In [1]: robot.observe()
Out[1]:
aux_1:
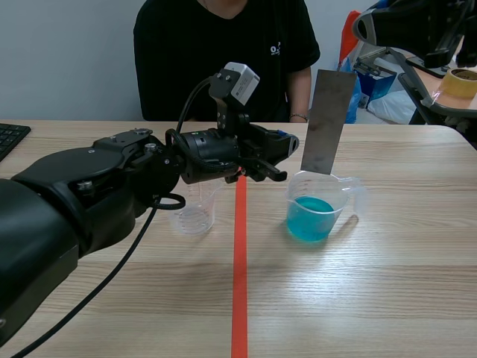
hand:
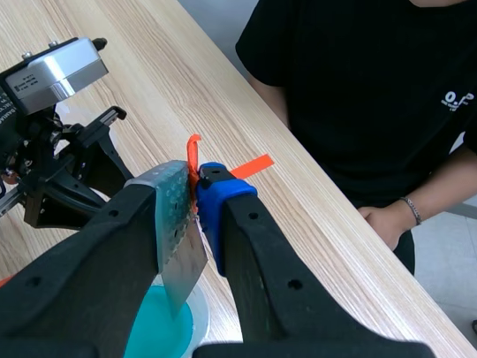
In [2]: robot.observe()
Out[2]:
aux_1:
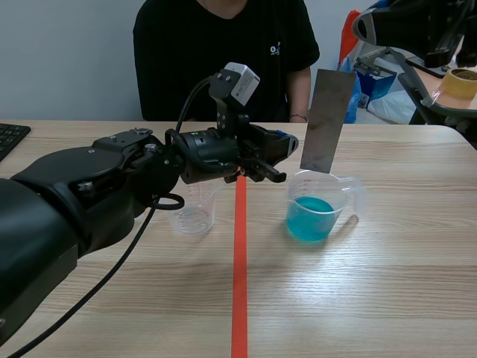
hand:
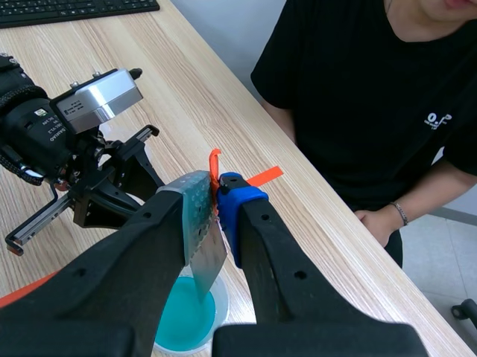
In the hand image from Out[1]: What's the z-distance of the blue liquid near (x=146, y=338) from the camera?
The blue liquid near (x=146, y=338) sits about 13.7 inches away.
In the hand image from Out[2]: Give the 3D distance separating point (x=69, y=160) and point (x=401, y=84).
About 18.4 inches apart.
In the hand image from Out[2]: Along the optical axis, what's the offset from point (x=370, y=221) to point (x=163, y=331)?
-12.2 inches, approximately.
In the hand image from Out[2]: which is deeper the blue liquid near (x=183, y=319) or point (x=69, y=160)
It would be the blue liquid near (x=183, y=319).
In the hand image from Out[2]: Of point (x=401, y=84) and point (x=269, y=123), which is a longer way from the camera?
Point (x=269, y=123) sits farther back.
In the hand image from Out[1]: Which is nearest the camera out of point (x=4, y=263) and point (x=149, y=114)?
Point (x=4, y=263) is closer to the camera.
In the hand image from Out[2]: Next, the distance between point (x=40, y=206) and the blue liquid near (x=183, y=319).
Around 9.8 inches, point to point.
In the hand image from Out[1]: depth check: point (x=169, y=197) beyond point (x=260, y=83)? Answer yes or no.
no
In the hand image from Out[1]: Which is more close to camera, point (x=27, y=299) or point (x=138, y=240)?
That would be point (x=27, y=299).
